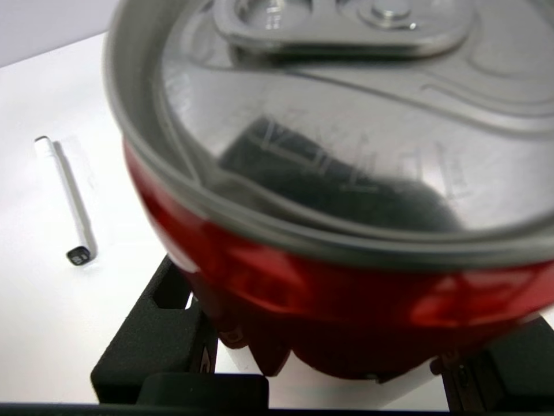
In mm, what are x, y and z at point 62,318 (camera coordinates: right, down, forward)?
(-138, 71, 243)

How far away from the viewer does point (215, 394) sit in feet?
0.216

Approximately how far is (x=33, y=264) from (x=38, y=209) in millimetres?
56

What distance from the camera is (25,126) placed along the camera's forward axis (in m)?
0.386

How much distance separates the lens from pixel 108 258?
270mm

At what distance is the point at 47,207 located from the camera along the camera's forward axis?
30.9 centimetres

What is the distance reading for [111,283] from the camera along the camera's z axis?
0.842 feet

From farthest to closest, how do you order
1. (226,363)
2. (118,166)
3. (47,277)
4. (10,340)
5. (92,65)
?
(92,65) > (118,166) > (47,277) > (10,340) > (226,363)

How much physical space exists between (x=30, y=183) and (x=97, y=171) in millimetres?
58

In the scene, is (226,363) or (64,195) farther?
(64,195)

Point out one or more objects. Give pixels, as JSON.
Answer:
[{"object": "can", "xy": [365, 174]}]

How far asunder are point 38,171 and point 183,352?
0.333 m

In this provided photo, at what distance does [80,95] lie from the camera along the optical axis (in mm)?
417

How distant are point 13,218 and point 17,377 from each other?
0.136 metres

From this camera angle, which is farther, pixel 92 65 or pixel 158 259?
pixel 92 65

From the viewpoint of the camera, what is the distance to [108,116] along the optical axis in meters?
0.386

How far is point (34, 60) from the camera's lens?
476 mm

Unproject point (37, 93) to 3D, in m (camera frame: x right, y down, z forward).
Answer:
(-0.271, -0.129, 0.428)
